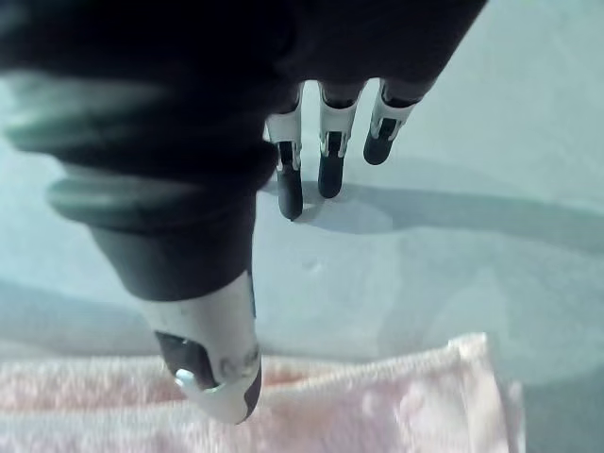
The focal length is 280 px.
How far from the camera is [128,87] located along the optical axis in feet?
0.13

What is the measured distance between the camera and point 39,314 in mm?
141

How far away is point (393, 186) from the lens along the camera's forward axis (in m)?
0.17

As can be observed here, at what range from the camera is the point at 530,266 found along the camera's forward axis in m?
0.19

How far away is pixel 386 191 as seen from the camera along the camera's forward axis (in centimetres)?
17.1

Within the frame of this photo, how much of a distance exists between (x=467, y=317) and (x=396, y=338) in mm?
50

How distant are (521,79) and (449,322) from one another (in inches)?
6.52

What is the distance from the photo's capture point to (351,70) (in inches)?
2.62

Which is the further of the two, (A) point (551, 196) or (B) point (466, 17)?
(A) point (551, 196)

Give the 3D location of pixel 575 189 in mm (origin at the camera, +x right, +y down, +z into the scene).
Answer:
(194, -32, 195)

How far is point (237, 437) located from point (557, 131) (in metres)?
0.28

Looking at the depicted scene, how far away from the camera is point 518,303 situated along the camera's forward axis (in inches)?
7.33

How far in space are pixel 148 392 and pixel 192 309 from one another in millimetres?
121

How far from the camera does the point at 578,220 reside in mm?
195

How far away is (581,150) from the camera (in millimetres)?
196

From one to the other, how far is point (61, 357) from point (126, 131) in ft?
0.51

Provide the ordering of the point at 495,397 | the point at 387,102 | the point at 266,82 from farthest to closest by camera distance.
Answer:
the point at 495,397 → the point at 387,102 → the point at 266,82

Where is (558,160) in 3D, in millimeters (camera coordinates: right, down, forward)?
(180, -51, 192)

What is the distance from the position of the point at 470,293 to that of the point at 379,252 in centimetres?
6.6

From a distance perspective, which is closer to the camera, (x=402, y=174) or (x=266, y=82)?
(x=266, y=82)

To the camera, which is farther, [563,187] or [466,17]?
[563,187]

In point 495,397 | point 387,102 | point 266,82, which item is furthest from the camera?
point 495,397

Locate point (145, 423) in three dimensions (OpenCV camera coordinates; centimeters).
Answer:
(-7.5, 9.6, 14.6)
